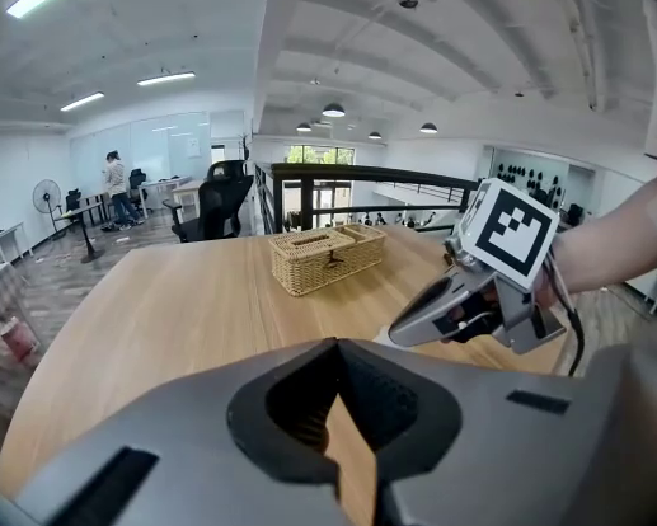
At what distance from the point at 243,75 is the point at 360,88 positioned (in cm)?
336.8

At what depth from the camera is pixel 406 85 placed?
13.259 ft

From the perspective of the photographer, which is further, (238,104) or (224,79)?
(238,104)

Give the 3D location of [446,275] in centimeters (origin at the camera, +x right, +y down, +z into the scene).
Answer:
(14.2, 1.7, 20.9)

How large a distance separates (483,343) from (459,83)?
6.578m

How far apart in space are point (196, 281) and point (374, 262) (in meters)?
0.501

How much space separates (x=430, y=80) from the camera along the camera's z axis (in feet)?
11.505

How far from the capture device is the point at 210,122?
3.878 m

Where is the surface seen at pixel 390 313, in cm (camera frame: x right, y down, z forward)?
(13.0, 10.7, 38.9)

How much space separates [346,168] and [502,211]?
37.83 inches

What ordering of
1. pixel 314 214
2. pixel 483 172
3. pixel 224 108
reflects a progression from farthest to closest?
pixel 483 172, pixel 224 108, pixel 314 214

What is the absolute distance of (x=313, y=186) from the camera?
0.941 m

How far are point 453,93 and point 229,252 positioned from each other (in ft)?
23.458

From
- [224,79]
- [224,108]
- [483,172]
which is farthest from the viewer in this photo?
[483,172]

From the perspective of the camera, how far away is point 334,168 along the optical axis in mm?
926

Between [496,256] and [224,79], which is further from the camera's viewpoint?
[224,79]

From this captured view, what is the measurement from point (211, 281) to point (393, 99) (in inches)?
288.27

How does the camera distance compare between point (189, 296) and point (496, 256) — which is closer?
point (496, 256)

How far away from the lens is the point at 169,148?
3.664 metres

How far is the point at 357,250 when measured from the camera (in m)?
0.487

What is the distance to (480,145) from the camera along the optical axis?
4213mm

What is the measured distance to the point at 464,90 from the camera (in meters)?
3.450

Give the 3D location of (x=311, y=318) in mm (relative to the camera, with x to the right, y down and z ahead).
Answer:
(-33, 109, 373)
